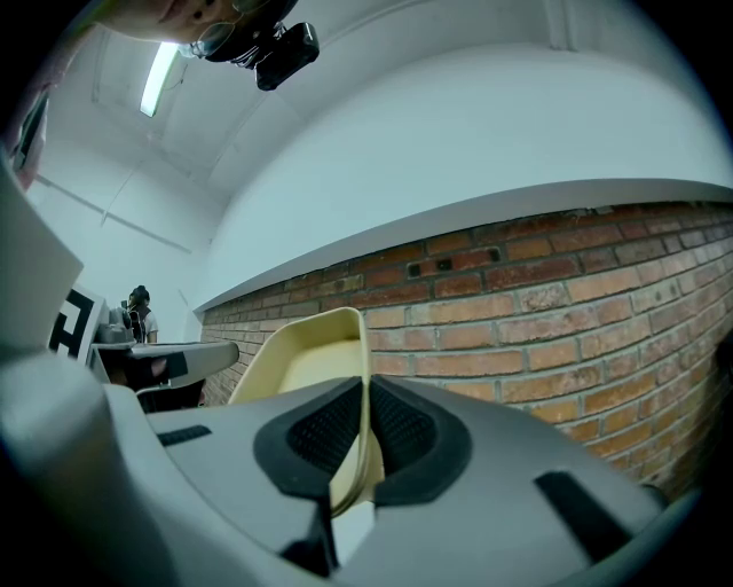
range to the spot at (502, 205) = 26 centimetres
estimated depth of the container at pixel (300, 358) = 18 centimetres
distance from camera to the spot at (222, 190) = 191 centimetres
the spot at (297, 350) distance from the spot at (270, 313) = 64 centimetres
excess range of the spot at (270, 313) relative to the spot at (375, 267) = 23 centimetres
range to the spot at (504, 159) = 23 centimetres
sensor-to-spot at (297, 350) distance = 19 centimetres
